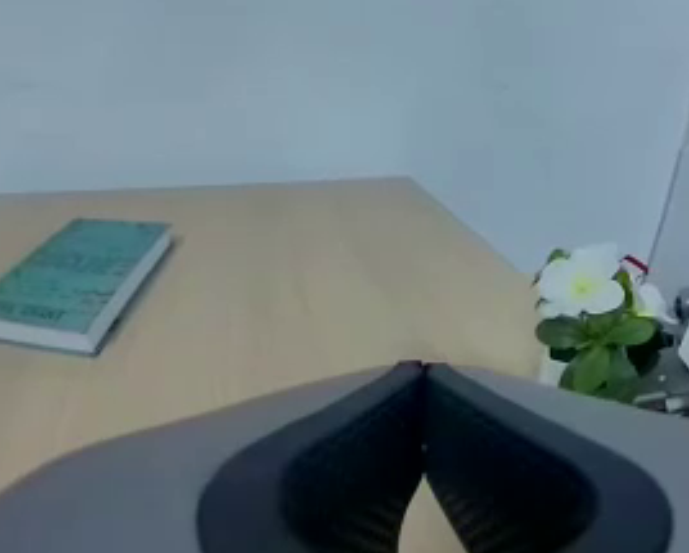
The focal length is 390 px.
Operator: which of the point at (595,114) and the point at (443,284) does the camera see from farther away
Robot: That would be the point at (595,114).
Operator: How far back from the lens is the point at (170,379)?
Robot: 36.7 cm from the camera.
Operator: camera to the point at (566,158) distance pls
Robot: The camera is 103.0 cm from the point at (566,158).
Operator: Give me the depth of the point at (541,83).
Robot: I'd say 88.0 cm.
Operator: For this image, determine the depth of the point at (122,81).
Robot: 70.2 cm from the camera.
Operator: Quick sanity check: the point at (186,1) more than 33 cm out from the camera? True or false?
Robot: true
Operator: Estimate the real-world distance between the point at (595,114) and the point at (541,83).
Robot: That's roughly 25.8 cm.
